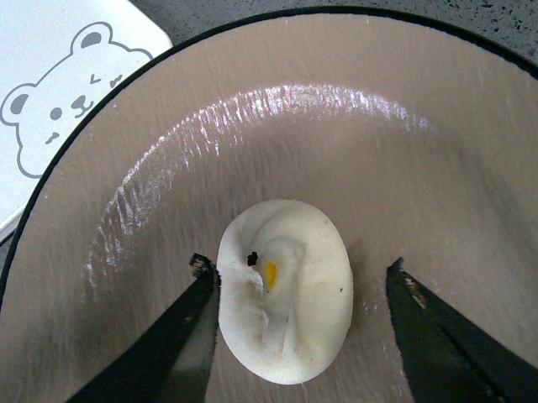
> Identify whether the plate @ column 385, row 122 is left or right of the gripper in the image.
right
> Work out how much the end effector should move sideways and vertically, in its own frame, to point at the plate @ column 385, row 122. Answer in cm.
3.7 right, then 3.2 up
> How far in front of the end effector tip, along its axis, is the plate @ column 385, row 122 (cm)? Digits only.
5.4
